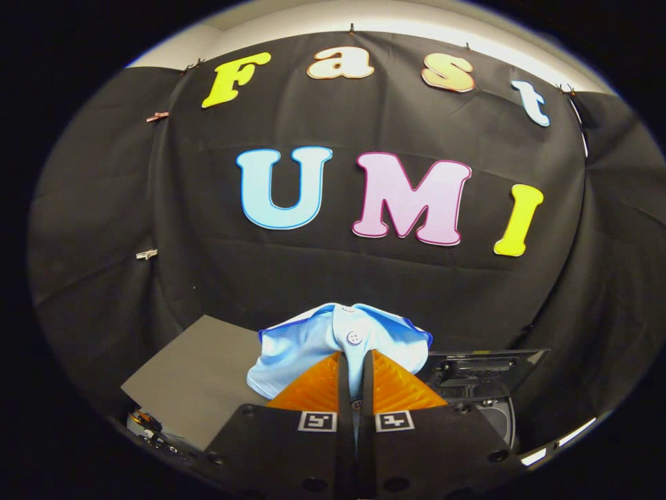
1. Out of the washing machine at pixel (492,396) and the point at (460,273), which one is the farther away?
That's the point at (460,273).
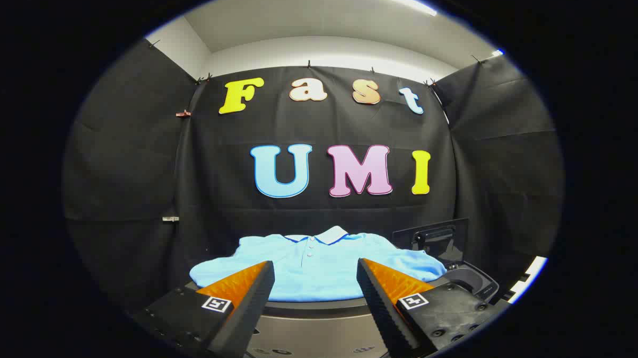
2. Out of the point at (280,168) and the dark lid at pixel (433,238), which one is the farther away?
That's the point at (280,168).
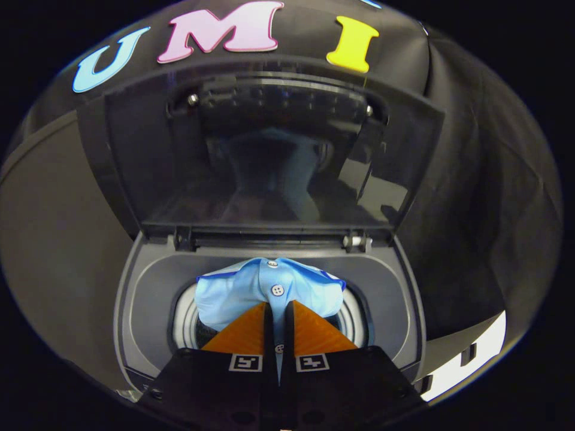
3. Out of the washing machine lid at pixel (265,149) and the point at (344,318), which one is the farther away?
That's the point at (344,318).
